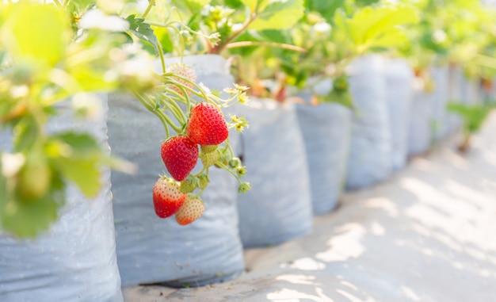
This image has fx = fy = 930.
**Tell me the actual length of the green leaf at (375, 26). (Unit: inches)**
3.7

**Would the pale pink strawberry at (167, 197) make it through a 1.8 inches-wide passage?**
yes

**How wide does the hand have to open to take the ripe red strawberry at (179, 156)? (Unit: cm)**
3.2

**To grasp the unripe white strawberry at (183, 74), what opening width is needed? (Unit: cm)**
2.8

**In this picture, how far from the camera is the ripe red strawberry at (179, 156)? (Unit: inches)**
32.7

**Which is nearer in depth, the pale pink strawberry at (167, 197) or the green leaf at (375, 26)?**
pale pink strawberry

